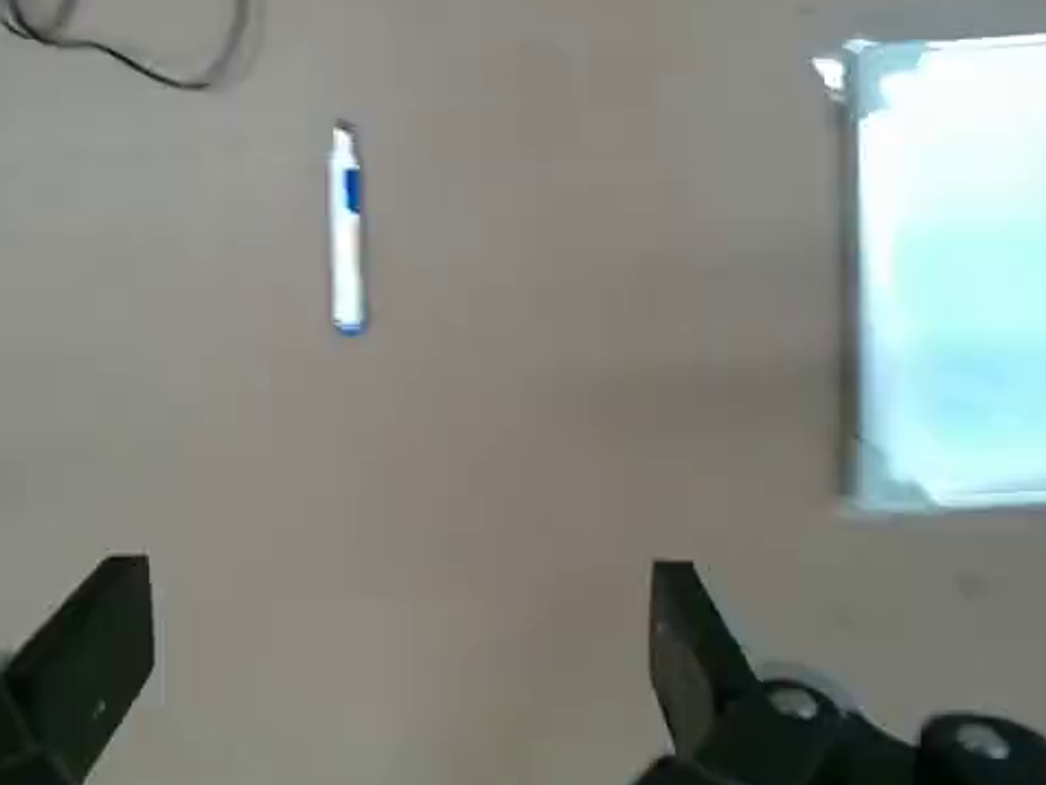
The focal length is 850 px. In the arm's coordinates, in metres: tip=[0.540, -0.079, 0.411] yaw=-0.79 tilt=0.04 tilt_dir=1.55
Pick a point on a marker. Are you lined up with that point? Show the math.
Marker: at (347, 253)
Where the gripper would land: (464, 312)
Offset right in the image ≈ -0.075 m
Offset up in the image ≈ 0.039 m
Image right, in the arm's axes = (cos(yaw), sin(yaw)) = (cos(-0.79), sin(-0.79)) = (0.704, -0.710)
Image up, in the arm's axes = (-sin(yaw), cos(yaw)) = (0.710, 0.704)
Move = offset right * image right + offset up * image up = -0.075 * (0.704, -0.710) + 0.039 * (0.710, 0.704) = (-0.025, 0.081) m
Target = tip + move = (0.540, -0.079) + (-0.025, 0.081) = (0.515, 0.002) m
Distance to move = sqrt((-0.025)^2 + 0.081^2) = 0.085 m
Lined up (within 0.02 m)? 0.085 >= 0.02, so no
